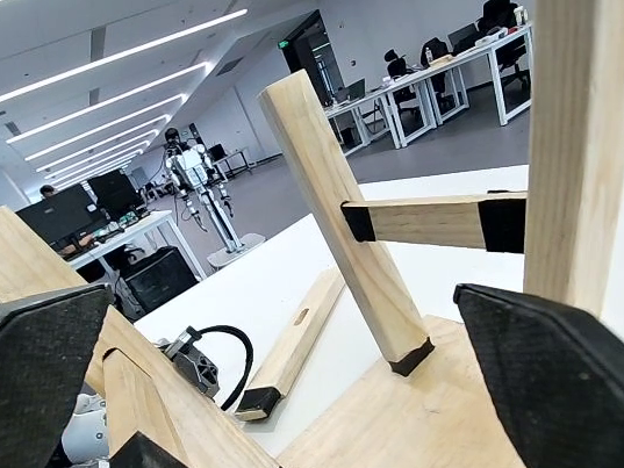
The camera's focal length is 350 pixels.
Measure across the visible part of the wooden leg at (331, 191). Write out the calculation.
Real span: about 22.8 cm
Edge pixels: (280, 82), (414, 368)
Span in the image = sqrt((414 - 280)^2 + (368 - 82)^2) = 316 px
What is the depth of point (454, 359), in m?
0.268
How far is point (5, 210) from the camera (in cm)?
19.5
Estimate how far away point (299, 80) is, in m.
0.225
